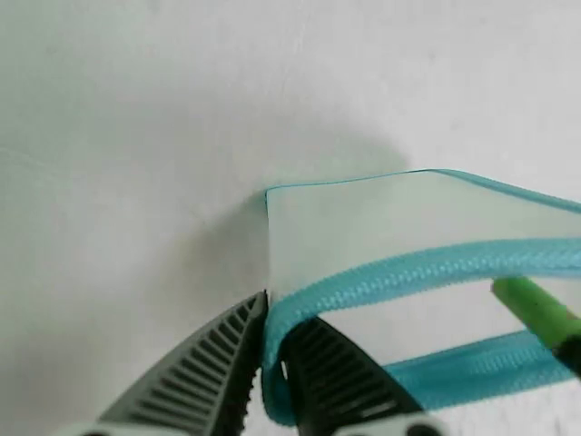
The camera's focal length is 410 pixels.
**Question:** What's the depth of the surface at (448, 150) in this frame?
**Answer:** About 11.9 inches.

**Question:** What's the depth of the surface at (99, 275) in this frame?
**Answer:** About 11.0 inches.

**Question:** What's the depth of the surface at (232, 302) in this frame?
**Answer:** About 11.1 inches.

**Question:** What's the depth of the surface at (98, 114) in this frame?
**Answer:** About 11.4 inches.

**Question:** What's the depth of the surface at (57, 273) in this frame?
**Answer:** About 11.0 inches.

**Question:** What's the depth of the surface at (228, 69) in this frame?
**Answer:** About 11.7 inches.

